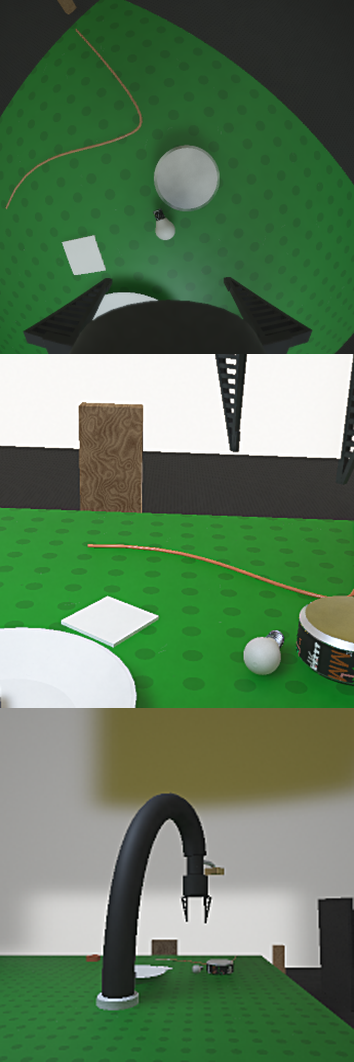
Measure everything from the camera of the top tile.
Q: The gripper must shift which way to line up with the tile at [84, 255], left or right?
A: Left
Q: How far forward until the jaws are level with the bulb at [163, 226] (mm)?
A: 136 millimetres
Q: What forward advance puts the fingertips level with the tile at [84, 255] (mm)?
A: 158 millimetres
